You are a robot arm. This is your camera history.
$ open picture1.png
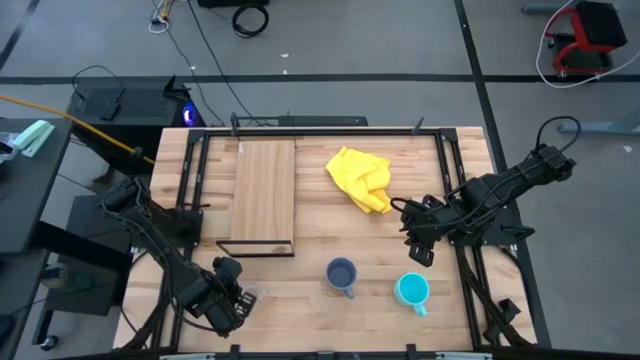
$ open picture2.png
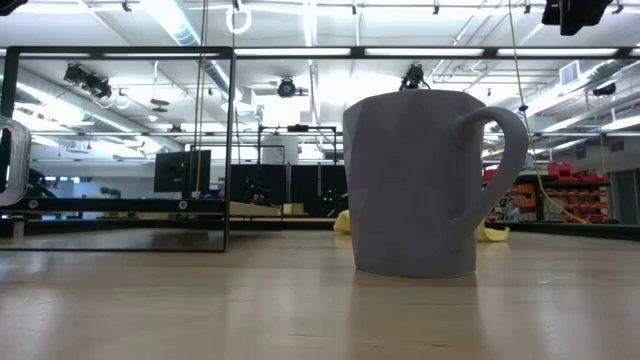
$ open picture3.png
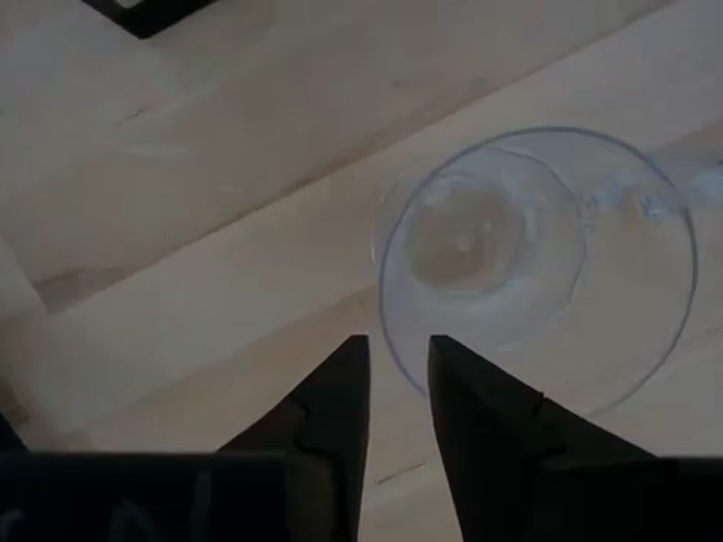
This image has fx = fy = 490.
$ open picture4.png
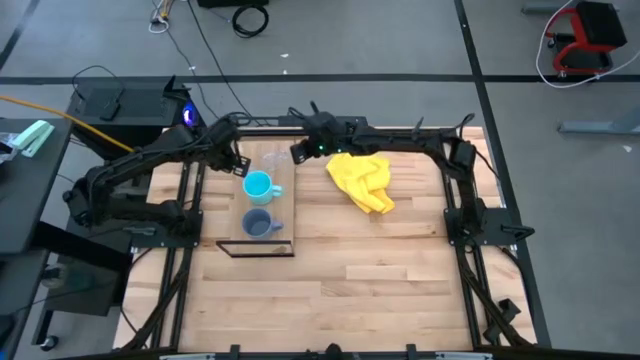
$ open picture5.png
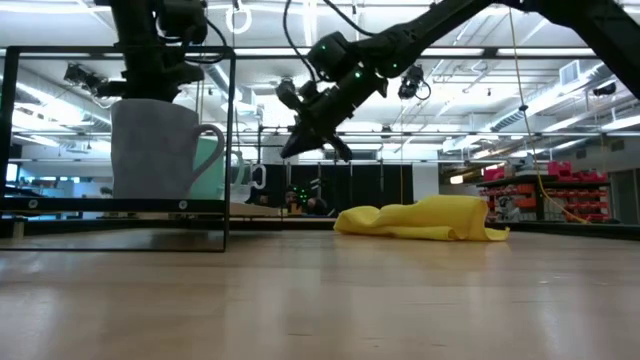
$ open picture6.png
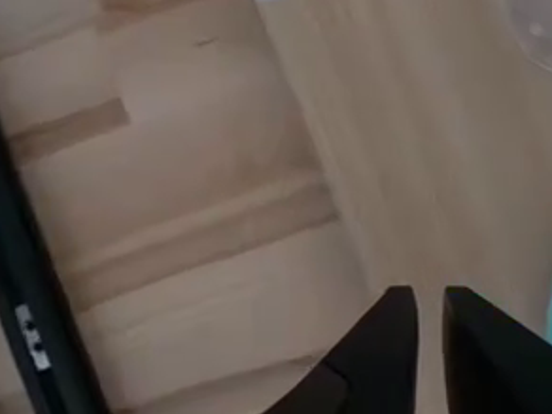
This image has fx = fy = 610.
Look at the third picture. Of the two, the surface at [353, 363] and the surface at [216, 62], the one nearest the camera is the surface at [353, 363].
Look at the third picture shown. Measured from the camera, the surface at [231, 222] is 19.6 centimetres away.
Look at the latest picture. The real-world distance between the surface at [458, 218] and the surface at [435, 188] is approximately 1.4 centimetres.
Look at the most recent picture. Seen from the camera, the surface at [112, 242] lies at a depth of 28.5 centimetres.
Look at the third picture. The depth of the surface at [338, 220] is 19.7 centimetres.
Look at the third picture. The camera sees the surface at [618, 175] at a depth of 19.5 centimetres.
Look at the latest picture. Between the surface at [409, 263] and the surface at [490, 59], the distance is 8.2 centimetres.
